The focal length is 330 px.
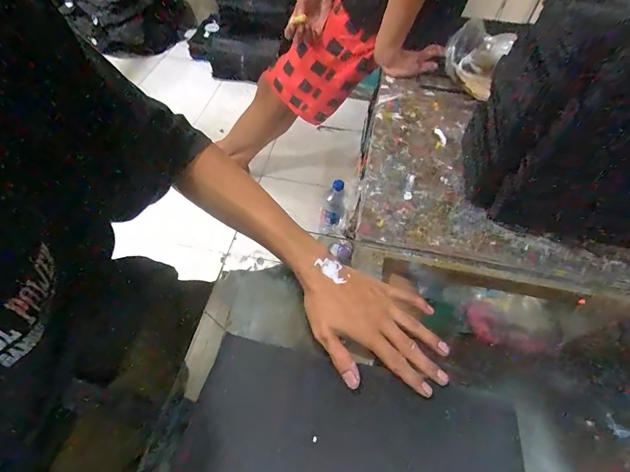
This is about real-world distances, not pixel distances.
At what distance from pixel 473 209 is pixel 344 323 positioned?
0.281 meters

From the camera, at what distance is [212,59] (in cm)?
172.6

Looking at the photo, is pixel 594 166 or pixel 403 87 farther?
pixel 403 87

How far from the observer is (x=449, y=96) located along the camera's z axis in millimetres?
691

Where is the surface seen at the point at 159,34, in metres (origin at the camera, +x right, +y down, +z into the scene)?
(-0.852, -1.104, 1.814)

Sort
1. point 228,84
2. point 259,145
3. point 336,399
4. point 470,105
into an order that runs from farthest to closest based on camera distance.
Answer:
point 228,84 > point 259,145 > point 470,105 > point 336,399

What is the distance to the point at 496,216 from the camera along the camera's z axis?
0.495 metres

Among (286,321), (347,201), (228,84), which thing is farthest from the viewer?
(228,84)

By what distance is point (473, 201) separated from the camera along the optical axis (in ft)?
1.678

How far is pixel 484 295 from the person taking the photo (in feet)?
1.453

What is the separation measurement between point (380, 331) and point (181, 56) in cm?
199.6

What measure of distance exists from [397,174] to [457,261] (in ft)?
0.574

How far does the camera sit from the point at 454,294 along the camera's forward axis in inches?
17.69

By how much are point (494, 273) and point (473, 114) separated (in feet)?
1.182

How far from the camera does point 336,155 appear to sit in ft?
4.666

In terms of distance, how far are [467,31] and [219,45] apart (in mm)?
1438

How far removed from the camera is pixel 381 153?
597 millimetres

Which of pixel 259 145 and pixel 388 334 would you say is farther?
pixel 259 145

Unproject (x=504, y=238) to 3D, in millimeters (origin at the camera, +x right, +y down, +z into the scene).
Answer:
(278, 3, 485)

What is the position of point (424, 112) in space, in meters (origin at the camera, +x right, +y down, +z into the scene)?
(0.217, -0.246, 0.659)

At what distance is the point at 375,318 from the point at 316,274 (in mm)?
85

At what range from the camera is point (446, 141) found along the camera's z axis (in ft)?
1.932

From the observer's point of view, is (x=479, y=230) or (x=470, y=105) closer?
(x=479, y=230)
